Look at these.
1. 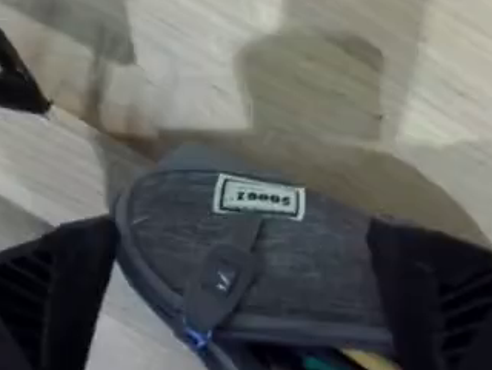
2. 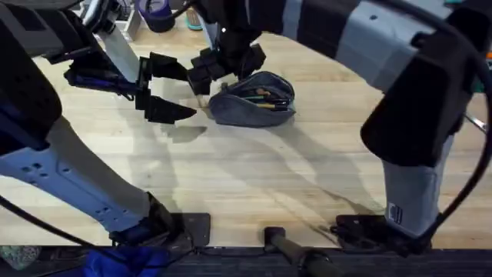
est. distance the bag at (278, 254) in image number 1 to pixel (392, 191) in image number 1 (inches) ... 3.3
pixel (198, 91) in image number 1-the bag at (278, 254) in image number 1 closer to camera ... bag at (278, 254) in image number 1
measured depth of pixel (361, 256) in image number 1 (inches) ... 8.6
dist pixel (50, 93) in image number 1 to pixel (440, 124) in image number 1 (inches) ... 7.1
